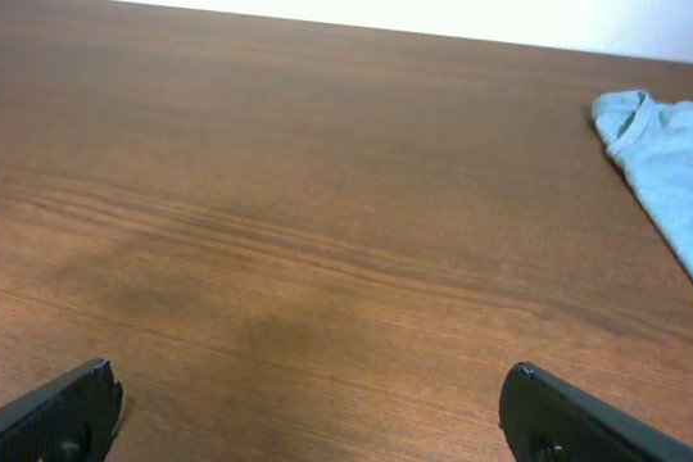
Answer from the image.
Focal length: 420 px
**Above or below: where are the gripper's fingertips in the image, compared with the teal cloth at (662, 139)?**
below

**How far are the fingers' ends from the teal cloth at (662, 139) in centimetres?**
approx. 44.0 cm

